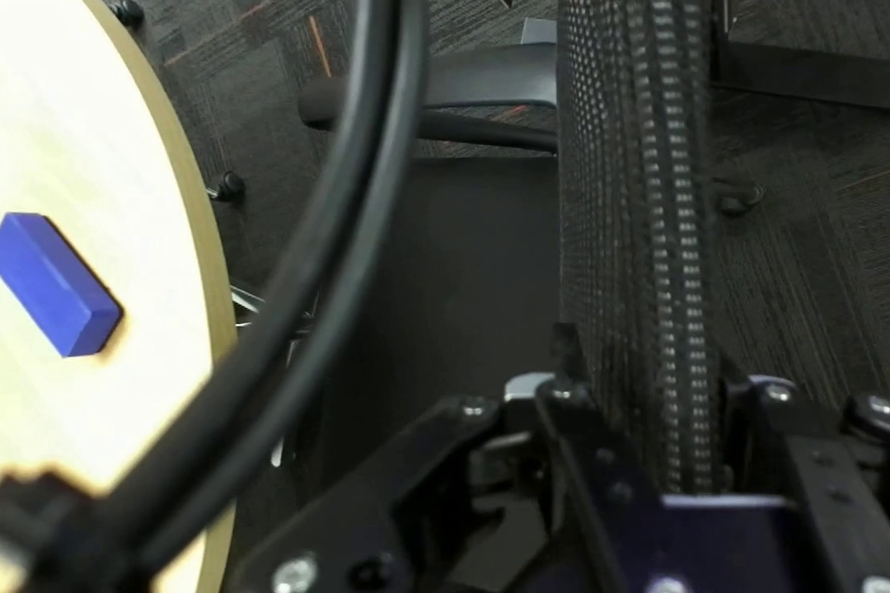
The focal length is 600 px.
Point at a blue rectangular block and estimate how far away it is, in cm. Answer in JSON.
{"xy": [54, 283], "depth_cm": 46.7}
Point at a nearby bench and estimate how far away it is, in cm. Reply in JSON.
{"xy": [131, 165], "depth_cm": 46.6}
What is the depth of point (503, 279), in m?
0.647
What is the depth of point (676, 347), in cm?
12.6
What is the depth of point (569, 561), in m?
0.084
